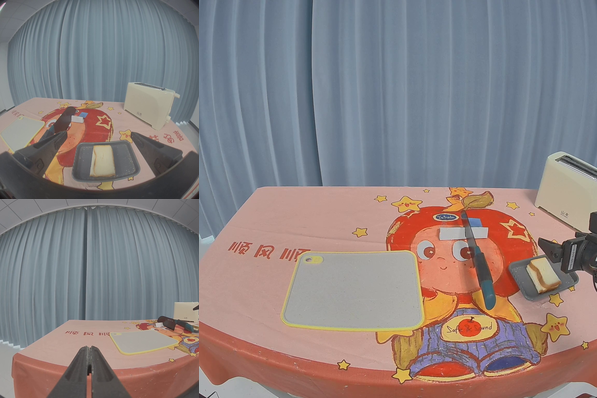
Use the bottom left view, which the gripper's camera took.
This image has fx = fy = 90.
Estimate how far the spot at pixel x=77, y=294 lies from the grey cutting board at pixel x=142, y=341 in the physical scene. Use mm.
It's about 1017 mm.
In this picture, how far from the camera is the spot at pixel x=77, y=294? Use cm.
I'd estimate 119 cm.
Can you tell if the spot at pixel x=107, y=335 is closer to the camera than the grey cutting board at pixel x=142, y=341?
Nope.
